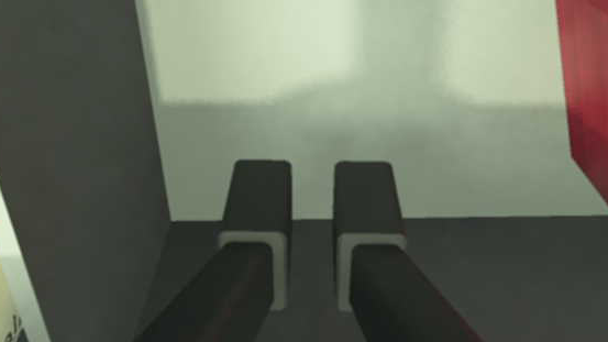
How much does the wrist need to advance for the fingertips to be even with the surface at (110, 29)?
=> 1.2 cm or so.
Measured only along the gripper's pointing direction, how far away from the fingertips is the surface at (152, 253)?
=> Approximately 1.1 cm.
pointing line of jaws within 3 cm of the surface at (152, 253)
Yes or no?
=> No.
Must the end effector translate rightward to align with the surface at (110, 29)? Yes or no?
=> No.
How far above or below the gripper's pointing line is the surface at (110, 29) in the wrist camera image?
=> You need 2.6 cm up.
